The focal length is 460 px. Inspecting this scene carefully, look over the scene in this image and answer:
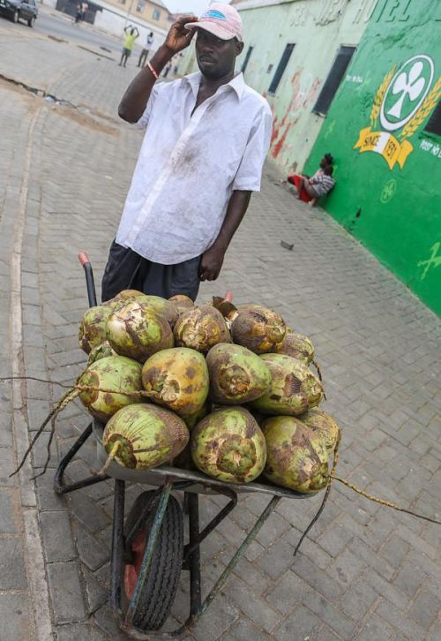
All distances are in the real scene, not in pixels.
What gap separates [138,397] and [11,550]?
1138 mm

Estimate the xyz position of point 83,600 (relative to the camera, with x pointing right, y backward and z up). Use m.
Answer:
(-0.62, -2.09, -1.27)

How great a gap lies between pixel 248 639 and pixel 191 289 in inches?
76.3

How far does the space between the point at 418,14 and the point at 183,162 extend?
8.93 meters

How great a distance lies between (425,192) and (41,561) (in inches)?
315

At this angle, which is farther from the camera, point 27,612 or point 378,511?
point 378,511

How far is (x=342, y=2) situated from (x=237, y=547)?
44.8 ft

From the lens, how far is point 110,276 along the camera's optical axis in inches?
121

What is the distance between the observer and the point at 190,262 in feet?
9.61

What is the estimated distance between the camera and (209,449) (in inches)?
63.9

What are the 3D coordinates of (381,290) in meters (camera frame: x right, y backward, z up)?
(2.74, -7.84, 0.52)

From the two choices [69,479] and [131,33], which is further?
[131,33]

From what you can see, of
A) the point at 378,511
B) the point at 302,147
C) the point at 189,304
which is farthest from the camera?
the point at 302,147

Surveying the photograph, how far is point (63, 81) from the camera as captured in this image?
1334 cm

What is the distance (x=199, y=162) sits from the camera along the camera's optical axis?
104 inches

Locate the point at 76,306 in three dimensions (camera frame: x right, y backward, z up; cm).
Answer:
(-129, -414, 12)

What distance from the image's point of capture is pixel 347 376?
4848mm

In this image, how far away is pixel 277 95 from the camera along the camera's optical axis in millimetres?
15359

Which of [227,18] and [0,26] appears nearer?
[227,18]

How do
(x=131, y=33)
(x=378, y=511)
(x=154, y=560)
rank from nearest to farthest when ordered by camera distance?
(x=154, y=560) < (x=378, y=511) < (x=131, y=33)

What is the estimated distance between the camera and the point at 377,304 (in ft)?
23.6

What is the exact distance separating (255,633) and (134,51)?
53.5m

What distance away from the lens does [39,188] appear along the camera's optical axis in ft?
20.0
